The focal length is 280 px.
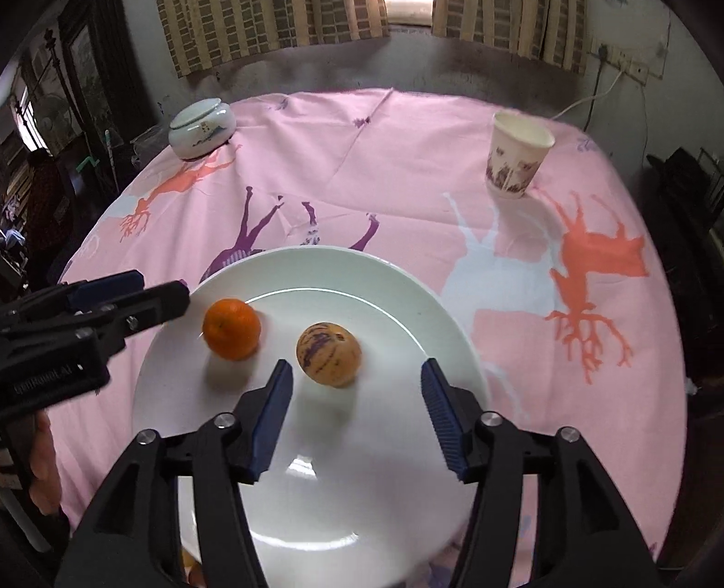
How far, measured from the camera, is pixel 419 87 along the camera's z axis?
2.526 ft

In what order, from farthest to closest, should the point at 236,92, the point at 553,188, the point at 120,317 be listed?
the point at 236,92 > the point at 553,188 > the point at 120,317

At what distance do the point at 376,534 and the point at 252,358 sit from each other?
0.508ft

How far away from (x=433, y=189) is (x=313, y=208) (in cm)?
13.4

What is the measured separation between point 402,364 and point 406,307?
3.9cm

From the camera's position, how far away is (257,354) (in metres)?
0.202

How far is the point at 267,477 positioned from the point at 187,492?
7.0 centimetres

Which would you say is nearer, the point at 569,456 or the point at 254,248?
the point at 569,456

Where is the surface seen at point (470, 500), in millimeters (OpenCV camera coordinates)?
(60, 113, 116)

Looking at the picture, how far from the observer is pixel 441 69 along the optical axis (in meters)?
0.687

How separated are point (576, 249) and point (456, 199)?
0.461 feet

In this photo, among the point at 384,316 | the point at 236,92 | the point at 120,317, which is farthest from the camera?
the point at 236,92

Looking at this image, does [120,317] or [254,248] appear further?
[254,248]

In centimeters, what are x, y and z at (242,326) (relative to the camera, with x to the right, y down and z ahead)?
(-8.3, 2.2, 18.4)

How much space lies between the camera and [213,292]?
0.209 m

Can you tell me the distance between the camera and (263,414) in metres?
0.080

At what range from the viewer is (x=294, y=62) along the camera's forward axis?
0.773 m

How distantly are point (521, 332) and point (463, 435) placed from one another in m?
0.155

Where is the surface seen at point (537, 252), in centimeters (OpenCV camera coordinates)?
(16.6, -3.9, 22.7)

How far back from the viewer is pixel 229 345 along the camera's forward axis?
7.14 inches

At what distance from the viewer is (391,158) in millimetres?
329

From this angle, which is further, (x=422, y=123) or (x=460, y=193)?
(x=422, y=123)

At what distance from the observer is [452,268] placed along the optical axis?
0.761 feet
